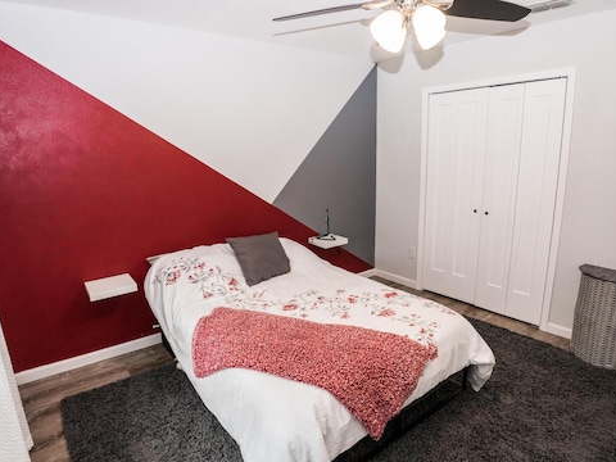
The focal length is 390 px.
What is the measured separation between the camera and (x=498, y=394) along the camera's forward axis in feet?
7.63

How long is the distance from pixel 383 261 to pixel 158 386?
2704 mm

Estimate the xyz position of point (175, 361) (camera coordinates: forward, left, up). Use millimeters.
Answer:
(2757, 952, -934)

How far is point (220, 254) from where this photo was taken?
2.88m

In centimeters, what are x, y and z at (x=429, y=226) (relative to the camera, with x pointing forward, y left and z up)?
(382, -120, 4)

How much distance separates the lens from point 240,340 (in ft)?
6.33

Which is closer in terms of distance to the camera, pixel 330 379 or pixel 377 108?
pixel 330 379

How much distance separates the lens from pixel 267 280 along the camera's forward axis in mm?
2826

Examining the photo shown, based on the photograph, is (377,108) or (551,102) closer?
(551,102)

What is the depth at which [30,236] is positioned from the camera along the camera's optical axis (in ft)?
8.04

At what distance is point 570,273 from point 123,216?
336cm

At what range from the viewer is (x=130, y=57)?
2588mm

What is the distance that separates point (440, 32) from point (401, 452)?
196 cm

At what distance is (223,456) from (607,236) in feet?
9.42

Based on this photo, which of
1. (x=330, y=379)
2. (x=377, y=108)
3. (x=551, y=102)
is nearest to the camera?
(x=330, y=379)

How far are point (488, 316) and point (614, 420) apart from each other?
1.34 m

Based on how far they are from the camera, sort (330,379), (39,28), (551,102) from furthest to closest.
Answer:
(551,102) > (39,28) > (330,379)

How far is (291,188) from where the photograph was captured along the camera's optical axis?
3.62 metres

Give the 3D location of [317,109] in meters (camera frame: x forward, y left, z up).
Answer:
(3.63, -0.09, 1.14)

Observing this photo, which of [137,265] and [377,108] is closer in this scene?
[137,265]

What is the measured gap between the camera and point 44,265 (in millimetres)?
2517

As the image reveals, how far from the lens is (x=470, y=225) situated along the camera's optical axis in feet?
11.5

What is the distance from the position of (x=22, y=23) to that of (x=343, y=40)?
217 cm
